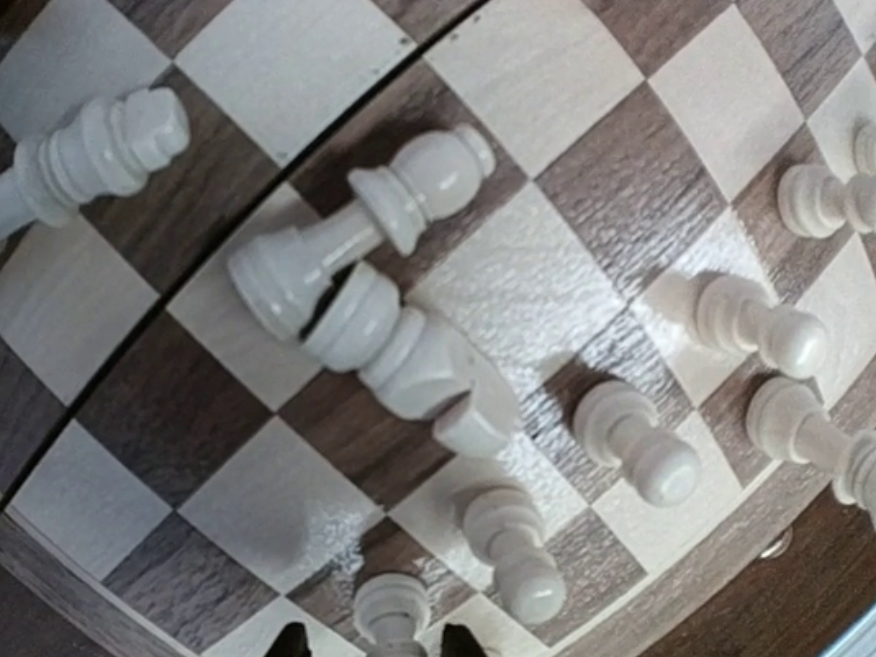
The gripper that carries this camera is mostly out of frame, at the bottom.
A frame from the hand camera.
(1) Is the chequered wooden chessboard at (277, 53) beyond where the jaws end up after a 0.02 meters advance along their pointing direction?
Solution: Yes
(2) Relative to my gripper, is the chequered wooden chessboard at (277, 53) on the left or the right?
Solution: left
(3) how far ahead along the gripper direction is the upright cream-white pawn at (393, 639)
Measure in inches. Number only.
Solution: 0.2
